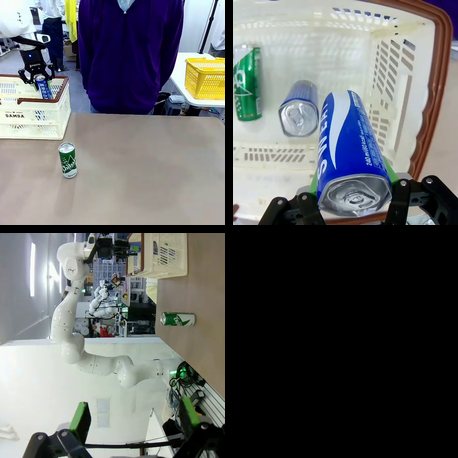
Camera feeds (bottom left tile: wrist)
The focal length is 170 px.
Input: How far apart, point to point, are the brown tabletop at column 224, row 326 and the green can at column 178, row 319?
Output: Approx. 18.3 cm.
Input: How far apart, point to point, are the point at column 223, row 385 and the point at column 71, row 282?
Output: Approx. 72.5 cm.
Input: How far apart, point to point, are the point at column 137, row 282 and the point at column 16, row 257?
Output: Approx. 232.7 cm.
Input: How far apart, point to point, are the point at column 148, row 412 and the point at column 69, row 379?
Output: Approx. 116.8 cm.
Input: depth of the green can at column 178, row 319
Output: Approx. 57.0 cm.
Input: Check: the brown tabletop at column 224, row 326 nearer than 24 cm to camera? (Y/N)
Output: N.
